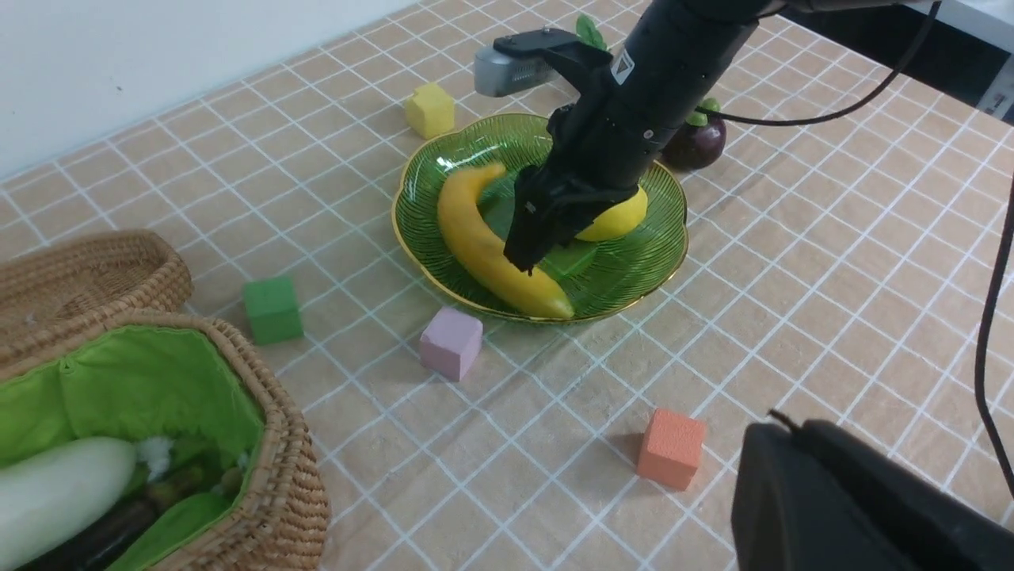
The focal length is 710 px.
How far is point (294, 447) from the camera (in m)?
0.364
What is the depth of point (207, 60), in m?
0.722
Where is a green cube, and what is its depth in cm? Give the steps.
Pixel: (269, 296)
Edge pixels: (266, 280), (279, 341)
Size in the image = sqrt((279 - 266)^2 + (341 - 280)^2) = 62 px
Real size: about 4.7 cm
Depth = focal length * real size / size in the image = 710 * 4.7 / 62 = 53.8 cm
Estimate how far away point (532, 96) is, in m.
0.763
